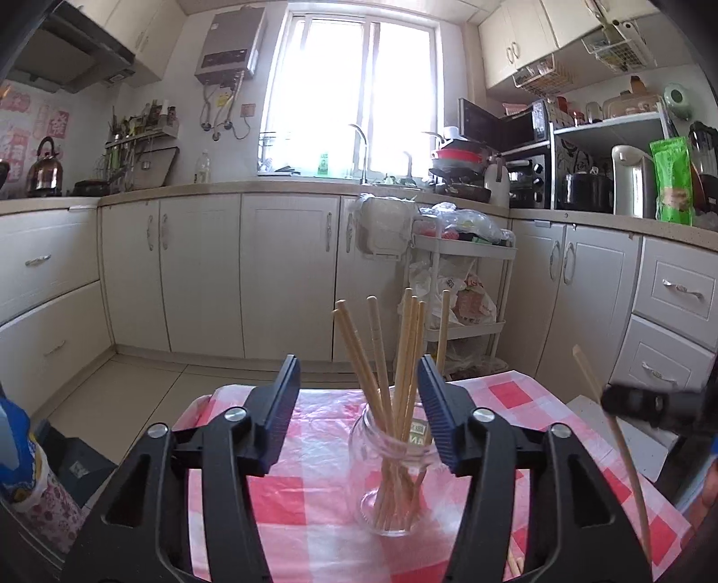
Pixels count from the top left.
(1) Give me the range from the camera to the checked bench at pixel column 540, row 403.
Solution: Approximately 31.9 cm.
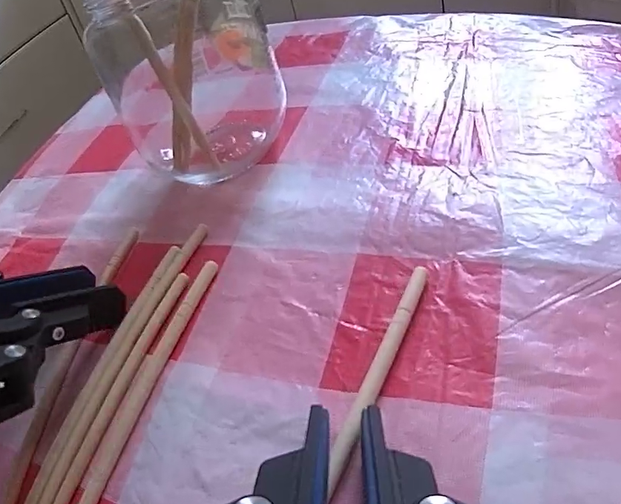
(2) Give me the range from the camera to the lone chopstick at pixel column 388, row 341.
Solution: Approximately 14.2 cm.
